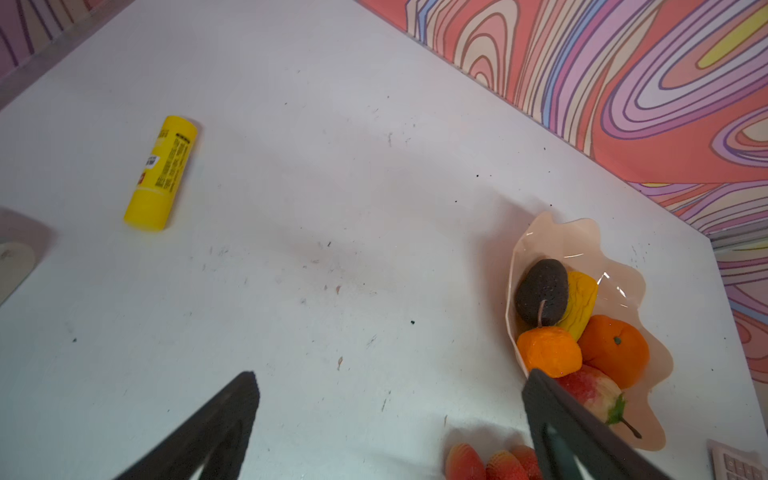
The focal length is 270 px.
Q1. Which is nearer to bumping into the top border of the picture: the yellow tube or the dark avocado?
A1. the yellow tube

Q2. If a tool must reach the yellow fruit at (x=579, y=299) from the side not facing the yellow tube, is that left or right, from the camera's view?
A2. right

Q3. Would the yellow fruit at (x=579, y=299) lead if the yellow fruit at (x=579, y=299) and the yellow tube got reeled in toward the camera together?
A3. no

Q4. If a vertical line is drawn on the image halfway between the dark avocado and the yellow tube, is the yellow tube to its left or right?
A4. left

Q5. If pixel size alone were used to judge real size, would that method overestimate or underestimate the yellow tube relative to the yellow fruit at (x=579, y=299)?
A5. overestimate

